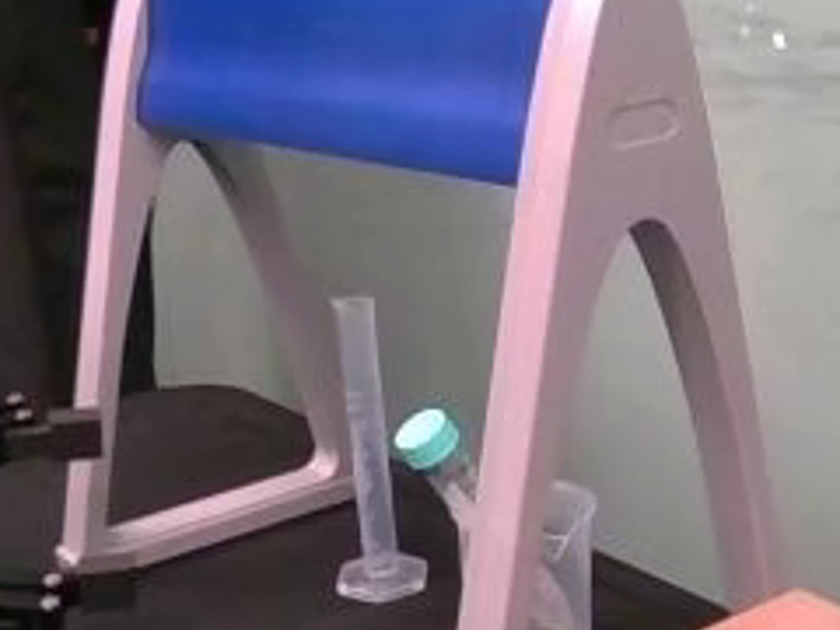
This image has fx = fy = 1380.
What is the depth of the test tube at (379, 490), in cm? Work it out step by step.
Physical size ≈ 10.8 cm
Edge pixels: (378, 358), (381, 599)
Size in the image = √((381 − 378)² + (599 − 358)²) = 241 px
Distance = focal length × physical size ÷ size in the image = 1380 × 10.8 ÷ 241 = 61.8 cm
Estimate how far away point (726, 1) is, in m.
0.825
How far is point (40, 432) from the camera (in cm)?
48.2
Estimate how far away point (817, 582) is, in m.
0.901
